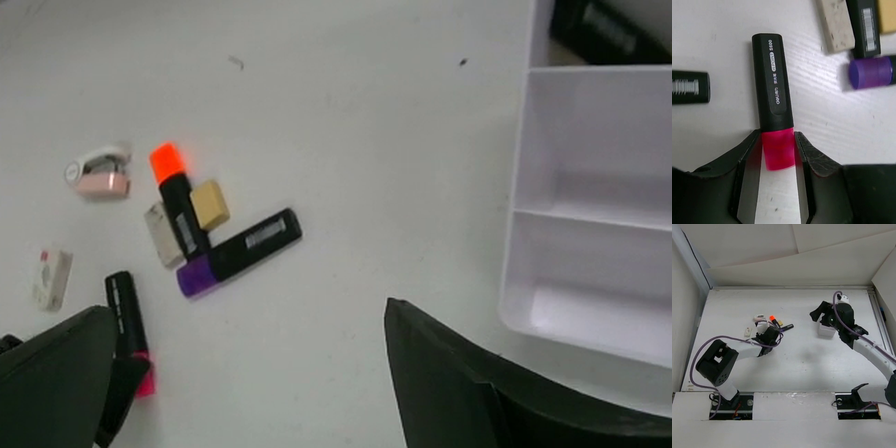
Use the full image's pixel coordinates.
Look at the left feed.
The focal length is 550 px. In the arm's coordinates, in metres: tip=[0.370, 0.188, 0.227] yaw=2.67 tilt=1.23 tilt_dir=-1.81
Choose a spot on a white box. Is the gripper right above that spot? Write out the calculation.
White box: pixel (637, 144)
Going straight down, the gripper lands at: (456, 357)
Gap right in the image ≈ 0.103 m
Gap up in the image ≈ 0.085 m
Image right, in the arm's axes = (cos(yaw), sin(yaw)) = (cos(2.67), sin(2.67)) = (-0.891, 0.454)
Image up, in the arm's axes = (-sin(yaw), cos(yaw)) = (-0.454, -0.891)
Move = gap right × image right + gap up × image up = 0.103 × (-0.891, 0.454) + 0.085 × (-0.454, -0.891) = (-0.130, -0.029) m
Target = tip + move = (0.370, 0.188) + (-0.130, -0.029) = (0.240, 0.159) m
Distance to move = √((-0.130)² + (-0.029)²) = 0.133 m
Lined up (within 0.02 m)? 0.133 ≥ 0.02, so no
